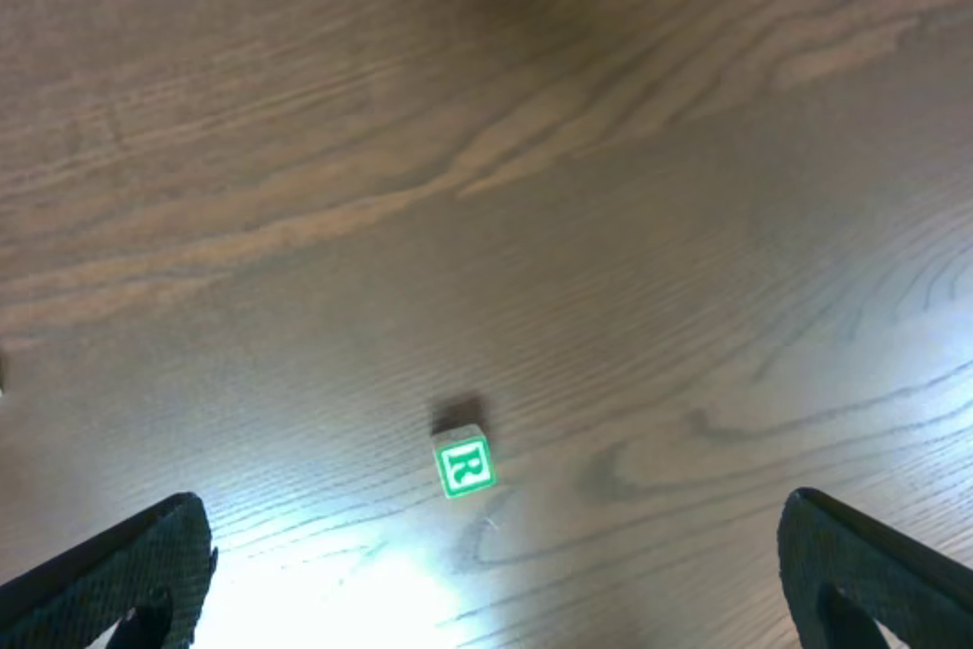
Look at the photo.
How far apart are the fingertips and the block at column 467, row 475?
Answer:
24.3 cm
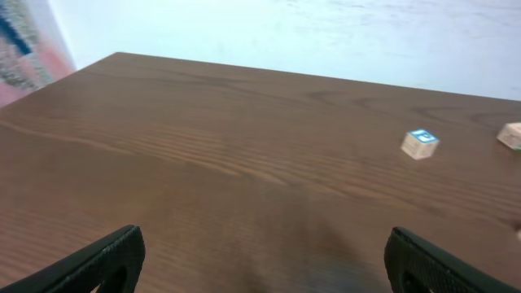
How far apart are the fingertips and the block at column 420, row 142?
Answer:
34.5 cm
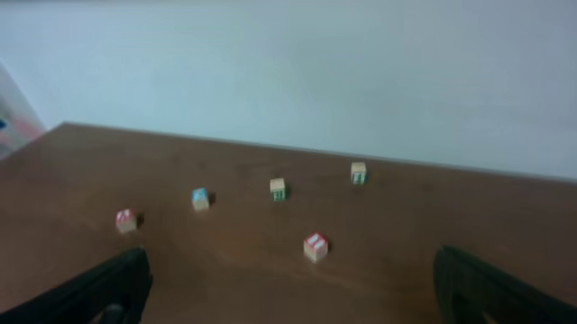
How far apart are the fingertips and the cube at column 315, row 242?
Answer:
41.8 cm
